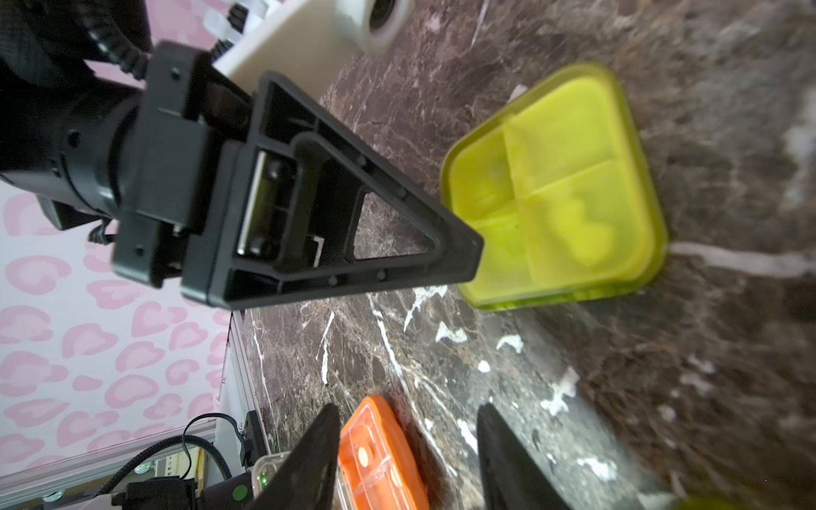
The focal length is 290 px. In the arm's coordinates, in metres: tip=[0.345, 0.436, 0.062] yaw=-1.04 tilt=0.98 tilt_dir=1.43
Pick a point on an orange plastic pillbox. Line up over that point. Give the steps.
Orange plastic pillbox: at (375, 457)
Going straight down, the gripper lands at: (495, 383)
Error right in the image ≈ -0.077 m
Error up in the image ≈ -0.058 m
Image right, in the arm's axes = (cos(yaw), sin(yaw)) = (cos(-1.04), sin(-1.04)) = (0.506, -0.862)
Image up, in the arm's axes = (-sin(yaw), cos(yaw)) = (0.862, 0.506)
Move = error right × image right + error up × image up = -0.077 × (0.506, -0.862) + (-0.058) × (0.862, 0.506) = (-0.089, 0.037) m
New position = tip + move = (0.345, 0.436) + (-0.089, 0.037) = (0.256, 0.473) m
Distance to move = √((-0.089)² + 0.037²) = 0.096 m
Lined up before moving (within 0.02 m)? 0.096 ≥ 0.02, so no
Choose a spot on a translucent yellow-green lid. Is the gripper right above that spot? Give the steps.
Translucent yellow-green lid: at (548, 183)
Going straight down, the gripper lands at: (495, 383)
Error right in the image ≈ 0.033 m
Error up in the image ≈ 0.074 m
Image right, in the arm's axes = (cos(yaw), sin(yaw)) = (cos(-1.04), sin(-1.04)) = (0.506, -0.862)
Image up, in the arm's axes = (-sin(yaw), cos(yaw)) = (0.862, 0.506)
Move = error right × image right + error up × image up = 0.033 × (0.506, -0.862) + 0.074 × (0.862, 0.506) = (0.080, 0.009) m
New position = tip + move = (0.345, 0.436) + (0.080, 0.009) = (0.425, 0.445) m
Distance to move = √(0.080² + 0.009²) = 0.081 m
Lined up (within 0.02 m)? 0.081 ≥ 0.02, so no
